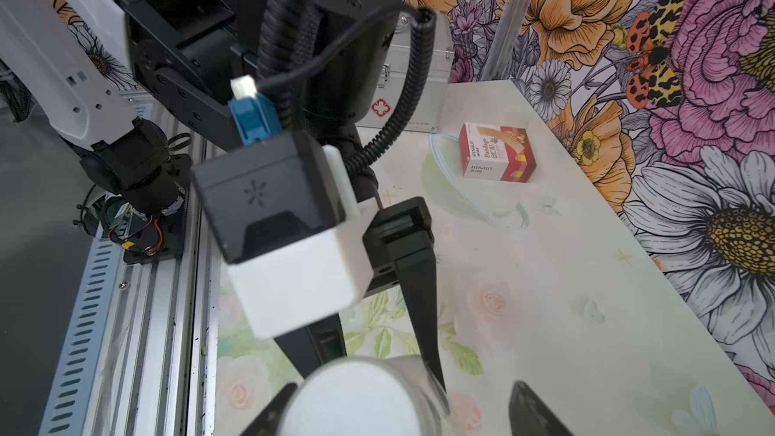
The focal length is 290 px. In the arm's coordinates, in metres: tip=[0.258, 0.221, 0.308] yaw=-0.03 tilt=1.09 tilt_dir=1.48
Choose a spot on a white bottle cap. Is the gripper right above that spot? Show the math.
White bottle cap: pixel (352, 421)
Going straight down, the gripper lands at: (407, 394)
Error right in the picture ≈ -0.016 m
Error up in the picture ≈ -0.008 m
Picture right, in the arm's axes = (cos(yaw), sin(yaw)) = (cos(-0.03), sin(-0.03)) = (1.000, -0.030)
Picture up, in the arm's axes = (-sin(yaw), cos(yaw)) = (0.030, 1.000)
Move = error right × picture right + error up × picture up = -0.016 × (1.000, -0.030) + (-0.008) × (0.030, 1.000) = (-0.016, -0.008) m
Target = tip + move = (0.258, 0.221) + (-0.016, -0.008) = (0.242, 0.213) m
Length of the move = √((-0.016)² + (-0.008)²) = 0.018 m
Lined up (within 0.02 m)? 0.018 < 0.02, so yes
